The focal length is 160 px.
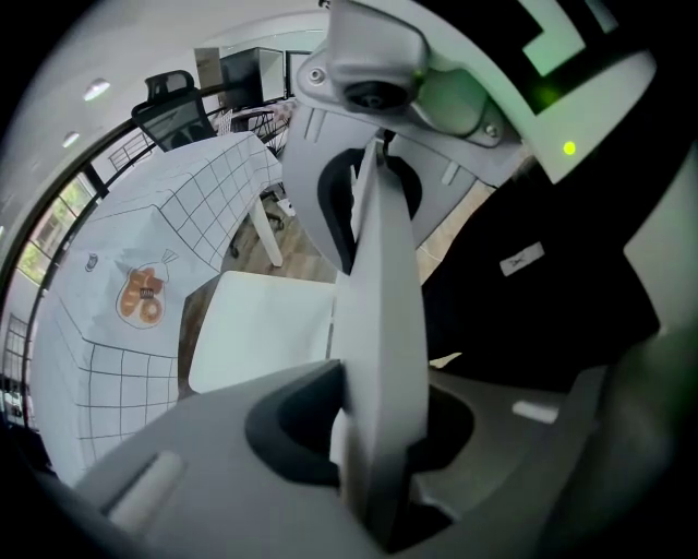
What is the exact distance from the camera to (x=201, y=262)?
34.2cm

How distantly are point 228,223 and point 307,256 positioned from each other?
2.092 ft

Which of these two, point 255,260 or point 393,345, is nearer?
point 393,345

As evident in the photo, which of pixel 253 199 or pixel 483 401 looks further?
pixel 253 199

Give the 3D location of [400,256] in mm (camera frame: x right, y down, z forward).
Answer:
(22, -11, 75)

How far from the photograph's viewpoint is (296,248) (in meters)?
1.08

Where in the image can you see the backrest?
[382,273]

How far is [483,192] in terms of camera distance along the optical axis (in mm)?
1843

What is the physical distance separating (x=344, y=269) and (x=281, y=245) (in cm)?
110.0

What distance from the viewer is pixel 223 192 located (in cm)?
36.9

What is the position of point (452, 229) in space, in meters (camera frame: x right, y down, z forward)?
(0.910, -0.458, 1.342)

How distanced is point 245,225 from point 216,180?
944mm

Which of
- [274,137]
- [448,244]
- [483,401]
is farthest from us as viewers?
[274,137]

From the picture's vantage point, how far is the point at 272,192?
1240 millimetres

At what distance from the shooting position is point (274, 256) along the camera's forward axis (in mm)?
889

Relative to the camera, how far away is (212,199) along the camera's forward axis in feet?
1.10

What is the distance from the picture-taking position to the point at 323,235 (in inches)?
3.86

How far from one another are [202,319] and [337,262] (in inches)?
47.33
